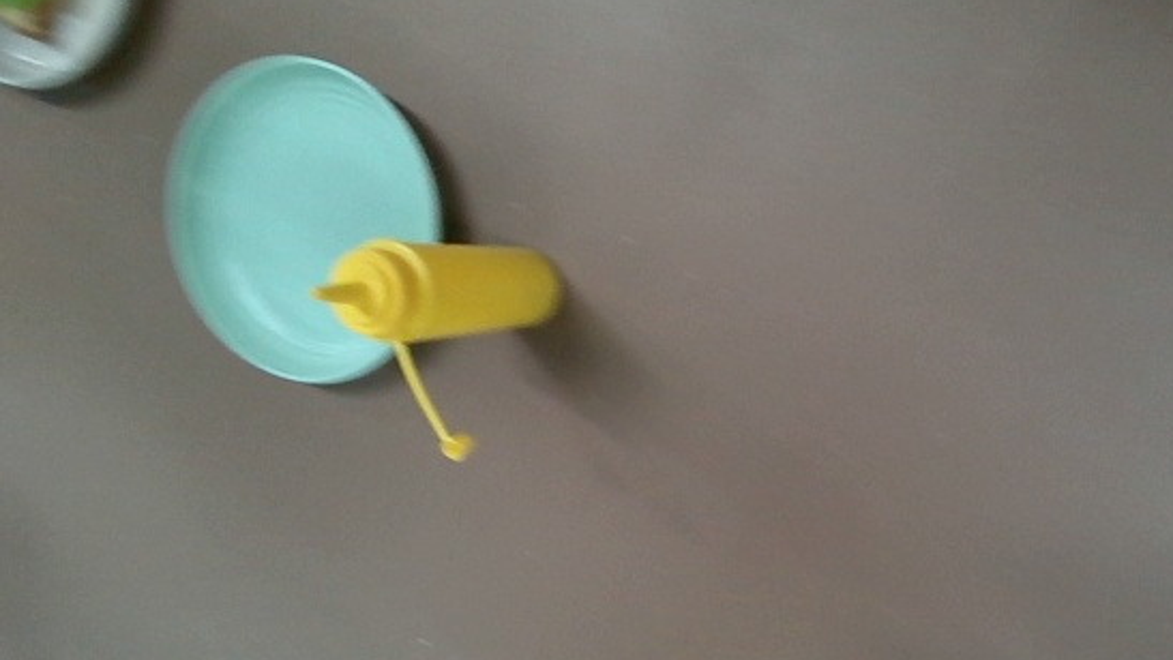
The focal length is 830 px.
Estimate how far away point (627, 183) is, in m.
0.476
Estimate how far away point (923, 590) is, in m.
0.467
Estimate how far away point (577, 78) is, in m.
0.473
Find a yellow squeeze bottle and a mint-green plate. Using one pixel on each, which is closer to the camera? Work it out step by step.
Yellow squeeze bottle: pixel (402, 294), depth ≈ 36.1 cm
Mint-green plate: pixel (297, 166), depth ≈ 52.9 cm
Comparison: 36.1 < 52.9
Answer: yellow squeeze bottle
